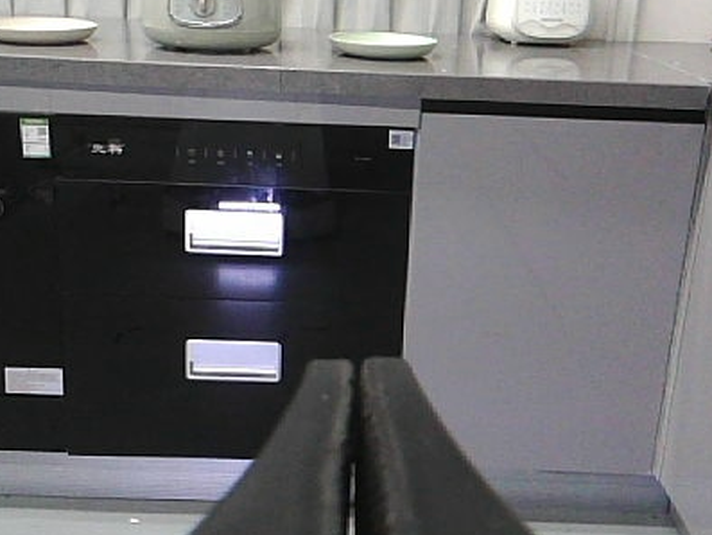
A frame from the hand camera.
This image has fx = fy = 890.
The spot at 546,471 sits 1.67 meters from the camera.
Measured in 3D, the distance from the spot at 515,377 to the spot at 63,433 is 0.82 meters.
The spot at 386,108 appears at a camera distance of 1.42 meters.
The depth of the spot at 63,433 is 1.64 meters.
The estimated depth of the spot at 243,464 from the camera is 1.66 meters.
